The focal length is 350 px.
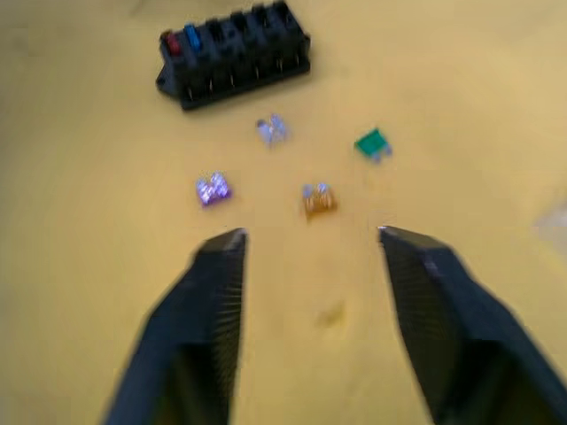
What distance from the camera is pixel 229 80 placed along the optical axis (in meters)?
0.226

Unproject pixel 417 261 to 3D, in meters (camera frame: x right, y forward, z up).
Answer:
(0.029, 0.075, -0.012)

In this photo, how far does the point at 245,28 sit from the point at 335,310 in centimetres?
18.2

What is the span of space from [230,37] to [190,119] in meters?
0.058

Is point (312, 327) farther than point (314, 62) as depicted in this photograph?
No

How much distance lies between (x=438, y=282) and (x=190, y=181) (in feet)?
0.553

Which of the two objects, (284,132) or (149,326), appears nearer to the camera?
(149,326)

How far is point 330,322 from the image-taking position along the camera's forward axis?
0.150 metres

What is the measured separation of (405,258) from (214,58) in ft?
0.594

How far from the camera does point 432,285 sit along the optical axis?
0.223 ft

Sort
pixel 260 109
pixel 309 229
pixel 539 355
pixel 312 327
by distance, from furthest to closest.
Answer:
pixel 260 109
pixel 309 229
pixel 312 327
pixel 539 355

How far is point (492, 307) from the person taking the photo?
0.205ft

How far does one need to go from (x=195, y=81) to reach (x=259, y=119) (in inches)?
1.84

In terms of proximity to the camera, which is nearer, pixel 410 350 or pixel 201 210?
pixel 410 350

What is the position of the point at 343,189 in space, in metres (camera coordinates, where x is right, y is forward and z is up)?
(0.035, 0.209, 0.011)

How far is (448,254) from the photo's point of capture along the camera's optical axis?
2.86 inches

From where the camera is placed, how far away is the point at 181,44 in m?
0.214

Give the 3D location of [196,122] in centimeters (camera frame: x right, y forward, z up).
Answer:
(-5.9, 23.0, 5.7)

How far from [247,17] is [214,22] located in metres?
0.022

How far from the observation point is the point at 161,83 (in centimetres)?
23.4

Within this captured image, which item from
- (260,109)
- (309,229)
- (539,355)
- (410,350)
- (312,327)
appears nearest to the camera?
(539,355)

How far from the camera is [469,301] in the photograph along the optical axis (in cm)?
6.3

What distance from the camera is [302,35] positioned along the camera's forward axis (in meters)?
0.226
